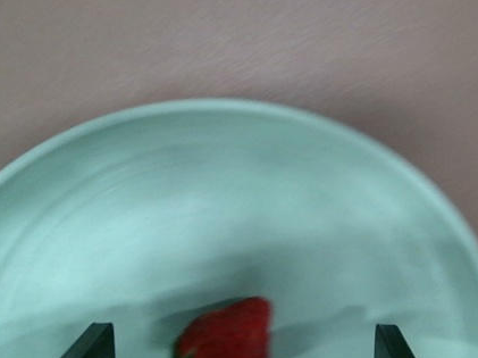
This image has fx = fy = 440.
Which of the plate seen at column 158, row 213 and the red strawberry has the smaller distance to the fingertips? the red strawberry
